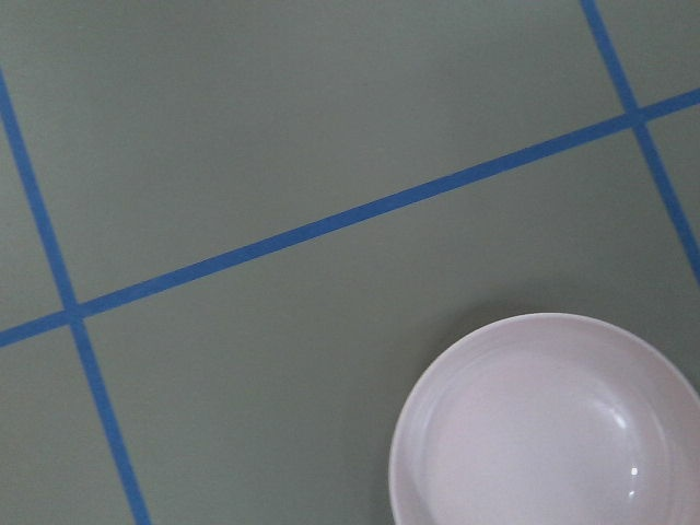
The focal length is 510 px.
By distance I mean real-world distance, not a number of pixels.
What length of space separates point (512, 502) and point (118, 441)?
10.20 inches

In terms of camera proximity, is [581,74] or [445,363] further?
[581,74]

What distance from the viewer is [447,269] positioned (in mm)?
338

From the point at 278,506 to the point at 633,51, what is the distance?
387mm

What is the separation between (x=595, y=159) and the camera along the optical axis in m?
0.34

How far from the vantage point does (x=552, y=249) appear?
0.34m

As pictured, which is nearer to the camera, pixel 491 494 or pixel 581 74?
pixel 491 494

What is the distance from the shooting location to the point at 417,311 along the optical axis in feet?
1.10

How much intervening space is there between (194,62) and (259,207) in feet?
0.36

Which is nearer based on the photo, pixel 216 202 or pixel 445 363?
pixel 445 363

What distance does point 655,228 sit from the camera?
1.108 ft

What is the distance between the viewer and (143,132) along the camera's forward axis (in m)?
0.35

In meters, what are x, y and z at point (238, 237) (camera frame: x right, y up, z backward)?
(-0.075, 0.018, -0.342)

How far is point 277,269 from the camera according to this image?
0.34 m

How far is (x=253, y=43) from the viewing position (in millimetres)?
351

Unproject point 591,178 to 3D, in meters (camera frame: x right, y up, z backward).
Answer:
(0.162, 0.058, -0.341)

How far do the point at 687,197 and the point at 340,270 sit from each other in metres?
0.24

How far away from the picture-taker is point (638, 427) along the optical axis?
0.31m

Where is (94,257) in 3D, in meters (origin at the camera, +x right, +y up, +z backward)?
(-0.173, 0.005, -0.343)

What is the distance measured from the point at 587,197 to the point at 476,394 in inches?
5.94

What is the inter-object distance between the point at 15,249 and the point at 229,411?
0.18m
